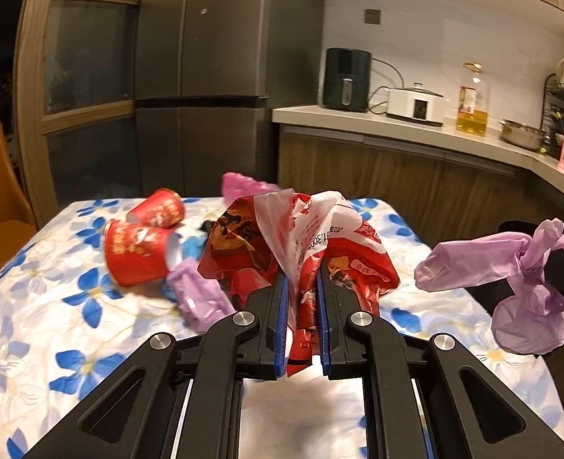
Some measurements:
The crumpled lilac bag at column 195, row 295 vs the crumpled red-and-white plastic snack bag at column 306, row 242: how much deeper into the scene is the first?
142 millimeters
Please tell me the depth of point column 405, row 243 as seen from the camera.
440 millimeters
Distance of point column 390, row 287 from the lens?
140 millimeters
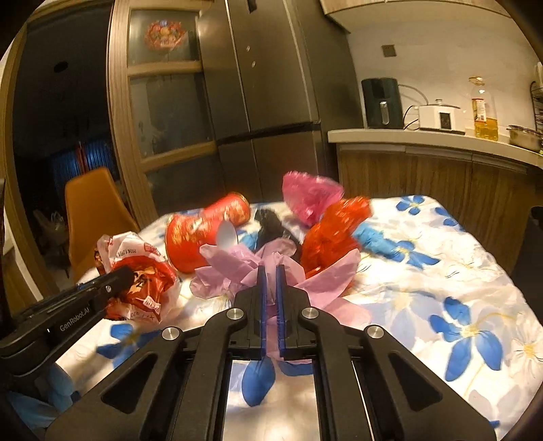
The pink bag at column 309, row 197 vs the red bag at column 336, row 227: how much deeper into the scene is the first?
165 millimeters
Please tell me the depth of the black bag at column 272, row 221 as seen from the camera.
237 millimeters
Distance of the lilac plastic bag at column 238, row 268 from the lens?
135 millimeters
